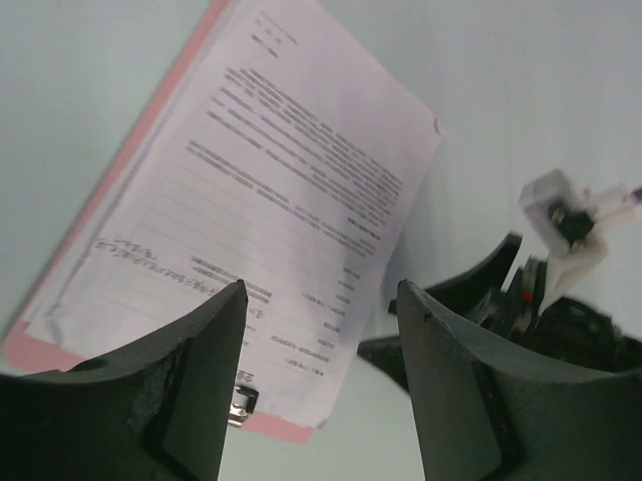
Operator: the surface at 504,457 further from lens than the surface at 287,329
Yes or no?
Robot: No.
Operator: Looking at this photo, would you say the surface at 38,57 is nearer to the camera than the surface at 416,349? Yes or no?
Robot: No.
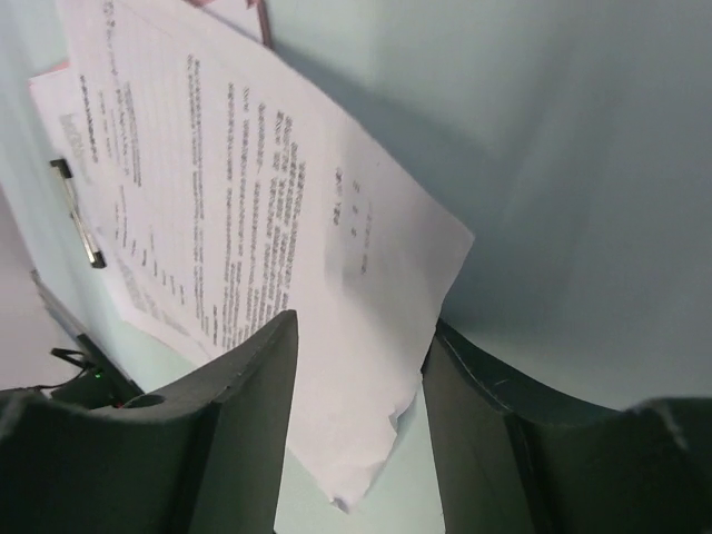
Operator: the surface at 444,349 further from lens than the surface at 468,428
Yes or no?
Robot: Yes.
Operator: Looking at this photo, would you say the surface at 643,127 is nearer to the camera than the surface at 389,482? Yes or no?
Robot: Yes.
